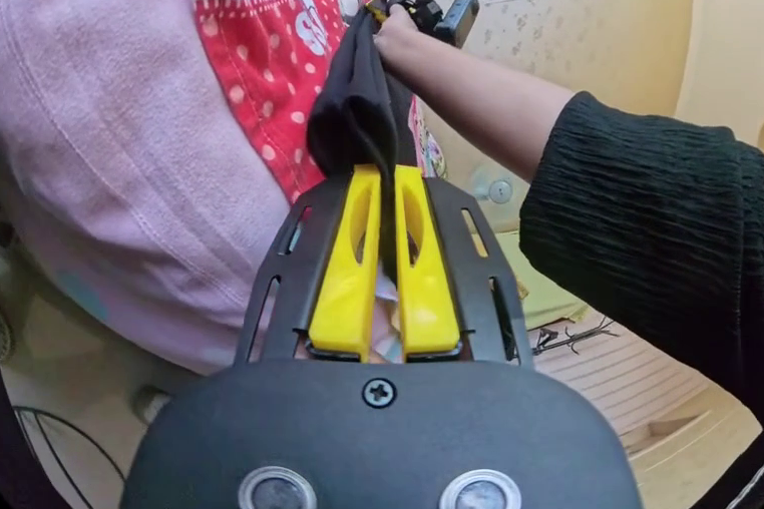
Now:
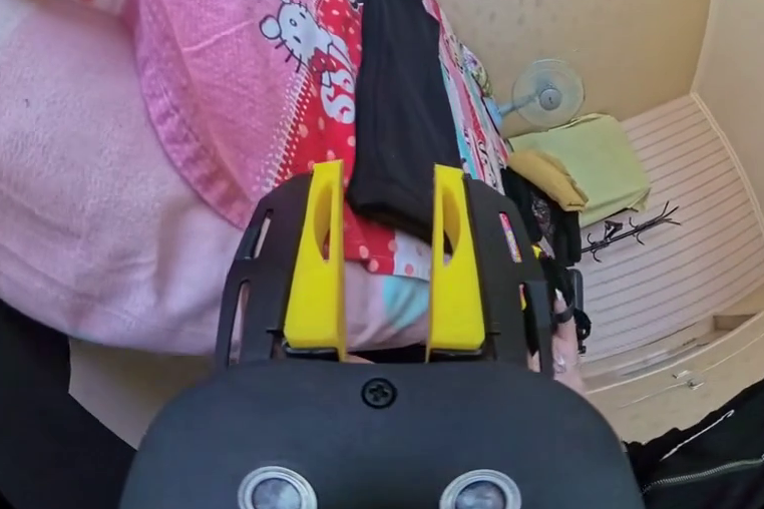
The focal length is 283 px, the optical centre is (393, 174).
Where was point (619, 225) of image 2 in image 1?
[554, 334]
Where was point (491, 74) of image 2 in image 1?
[449, 167]
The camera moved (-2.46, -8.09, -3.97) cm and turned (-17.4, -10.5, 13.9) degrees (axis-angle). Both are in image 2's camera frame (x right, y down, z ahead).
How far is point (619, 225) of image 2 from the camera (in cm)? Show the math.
Match in image 1: (554, 334)
Lens distortion: too large to triangulate
Depth by eye ≈ 200.7 cm
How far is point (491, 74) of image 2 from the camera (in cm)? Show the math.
Match in image 1: (449, 167)
Lens distortion: too large to triangulate
Depth by eye ≈ 184.9 cm
